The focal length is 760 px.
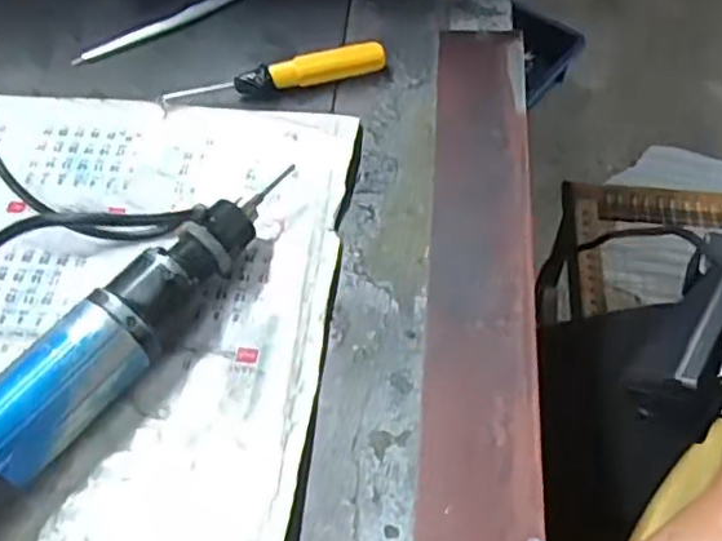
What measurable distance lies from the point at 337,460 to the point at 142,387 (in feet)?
0.30

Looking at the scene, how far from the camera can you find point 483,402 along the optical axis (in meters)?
0.32

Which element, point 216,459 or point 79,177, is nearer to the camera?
point 216,459

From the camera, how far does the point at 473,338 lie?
336mm

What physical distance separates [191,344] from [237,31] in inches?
8.34

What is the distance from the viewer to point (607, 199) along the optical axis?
2.588 ft

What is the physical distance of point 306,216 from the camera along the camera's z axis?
0.38 metres

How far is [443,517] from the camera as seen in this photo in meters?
0.30

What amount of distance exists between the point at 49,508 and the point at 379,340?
153mm

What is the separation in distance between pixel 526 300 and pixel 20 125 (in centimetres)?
28.8

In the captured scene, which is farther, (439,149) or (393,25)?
(393,25)

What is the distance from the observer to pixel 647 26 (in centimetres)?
149.8

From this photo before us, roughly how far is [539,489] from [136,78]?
31.2 centimetres

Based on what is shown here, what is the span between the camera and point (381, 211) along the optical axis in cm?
38.2

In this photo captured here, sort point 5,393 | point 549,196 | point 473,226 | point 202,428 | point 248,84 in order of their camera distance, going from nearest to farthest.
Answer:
point 5,393
point 202,428
point 473,226
point 248,84
point 549,196

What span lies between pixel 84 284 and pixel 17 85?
154 mm

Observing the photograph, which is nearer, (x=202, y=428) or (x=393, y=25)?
(x=202, y=428)

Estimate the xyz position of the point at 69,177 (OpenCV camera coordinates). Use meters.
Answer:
(-0.154, -0.049, 0.402)

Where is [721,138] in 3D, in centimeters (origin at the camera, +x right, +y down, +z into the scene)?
(62.1, -22.7, 131.4)

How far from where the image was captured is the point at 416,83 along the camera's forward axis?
42.6cm

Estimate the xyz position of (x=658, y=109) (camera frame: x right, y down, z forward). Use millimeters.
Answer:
(506, -275, 1300)

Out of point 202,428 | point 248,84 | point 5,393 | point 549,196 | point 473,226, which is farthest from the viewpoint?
point 549,196

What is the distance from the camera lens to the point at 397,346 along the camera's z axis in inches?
13.37
